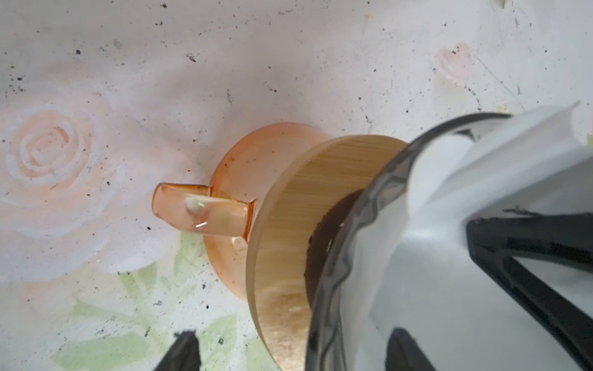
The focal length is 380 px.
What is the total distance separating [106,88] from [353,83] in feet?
0.51

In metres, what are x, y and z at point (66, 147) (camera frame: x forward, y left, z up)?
(0.200, 0.121, 0.019)

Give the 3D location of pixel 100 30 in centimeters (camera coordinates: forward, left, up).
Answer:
(19.9, 10.6, 7.9)

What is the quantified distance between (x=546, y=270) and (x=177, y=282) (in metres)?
0.18

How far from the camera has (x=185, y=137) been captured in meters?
0.22

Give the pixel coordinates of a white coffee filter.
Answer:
[471,187]

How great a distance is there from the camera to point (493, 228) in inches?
4.91

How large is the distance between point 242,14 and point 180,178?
101 millimetres

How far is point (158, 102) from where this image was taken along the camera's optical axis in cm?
21.4

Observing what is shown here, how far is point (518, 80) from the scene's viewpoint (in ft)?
1.07

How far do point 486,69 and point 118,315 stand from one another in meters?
0.31

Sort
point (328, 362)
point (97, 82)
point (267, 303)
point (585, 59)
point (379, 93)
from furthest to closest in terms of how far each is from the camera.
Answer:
point (585, 59) → point (379, 93) → point (97, 82) → point (267, 303) → point (328, 362)

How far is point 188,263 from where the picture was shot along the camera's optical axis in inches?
9.06

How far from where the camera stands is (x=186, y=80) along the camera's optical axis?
8.62 inches

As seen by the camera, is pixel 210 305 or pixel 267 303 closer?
pixel 267 303

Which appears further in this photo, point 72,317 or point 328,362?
point 72,317

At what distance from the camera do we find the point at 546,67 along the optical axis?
33.8 centimetres

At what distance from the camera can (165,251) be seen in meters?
0.23

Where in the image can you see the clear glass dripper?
(324, 310)
